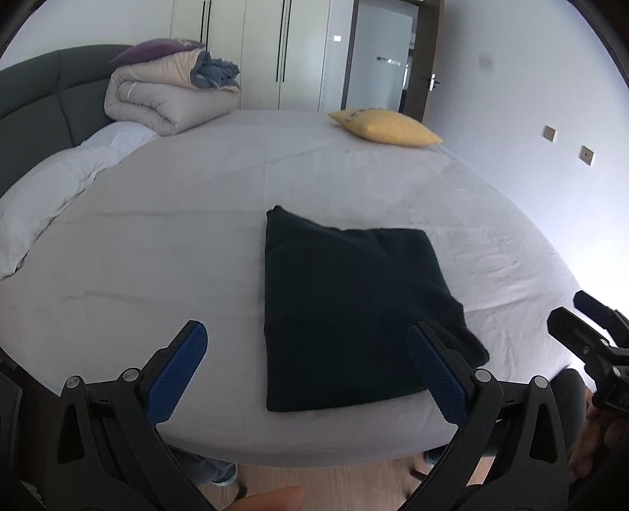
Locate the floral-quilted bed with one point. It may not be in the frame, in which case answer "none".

none

